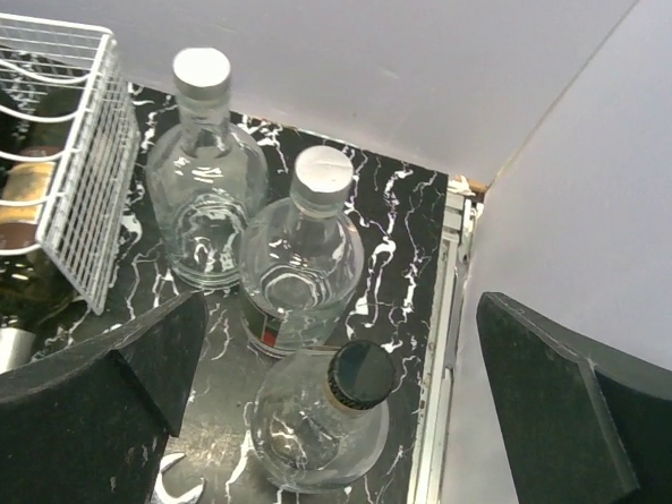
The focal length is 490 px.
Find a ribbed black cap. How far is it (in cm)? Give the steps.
Pixel: (362, 374)
Opposite edges: (337, 351), (385, 399)
Span in the image = √((385 - 337)² + (399 - 351)²) = 68 px
Real span ≈ 2.8 cm
Depth = focal length · real span / span in the image = 490 · 2.8 / 68 = 20.2 cm
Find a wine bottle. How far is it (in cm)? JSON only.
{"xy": [24, 288], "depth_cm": 37.9}
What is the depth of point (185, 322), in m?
0.131
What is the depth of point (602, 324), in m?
0.288
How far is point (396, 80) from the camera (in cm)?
51.0
